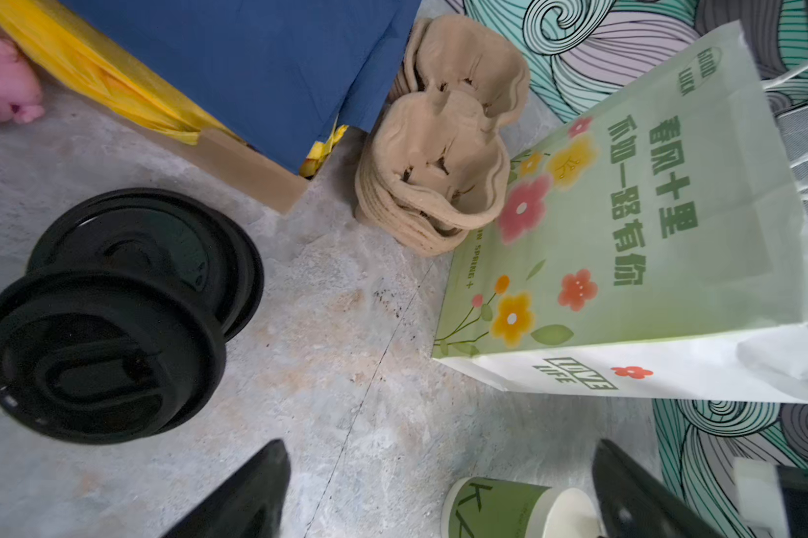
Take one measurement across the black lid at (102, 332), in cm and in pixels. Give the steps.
Real size: about 7.7 cm
Edges: (101, 443), (103, 267)
Apparent size = sqrt((103 - 101)^2 + (443 - 267)^2) = 176 px
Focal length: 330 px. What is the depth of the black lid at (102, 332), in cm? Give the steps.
Depth = focal length * real size / apparent size = 330 * 7.7 / 176 = 14.4 cm
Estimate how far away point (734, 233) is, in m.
0.167
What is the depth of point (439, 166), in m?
0.301
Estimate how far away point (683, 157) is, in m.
0.204
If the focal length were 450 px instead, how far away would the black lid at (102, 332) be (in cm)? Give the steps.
Depth = focal length * real size / apparent size = 450 * 7.7 / 176 = 19.7 cm
